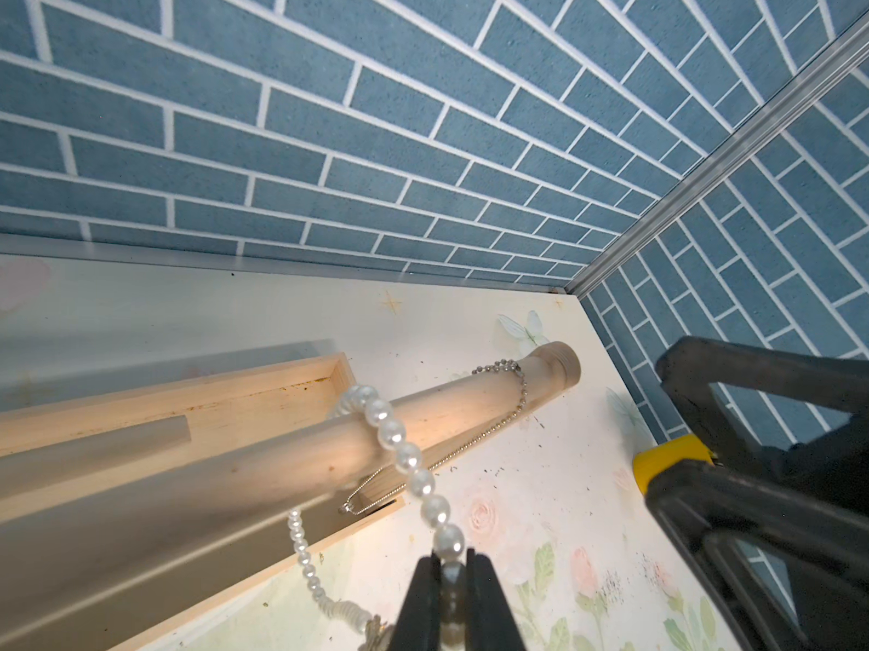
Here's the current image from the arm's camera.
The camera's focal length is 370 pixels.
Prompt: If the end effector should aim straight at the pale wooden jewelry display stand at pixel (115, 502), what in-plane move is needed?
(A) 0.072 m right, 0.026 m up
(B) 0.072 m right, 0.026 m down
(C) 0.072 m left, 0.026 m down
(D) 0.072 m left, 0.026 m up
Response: D

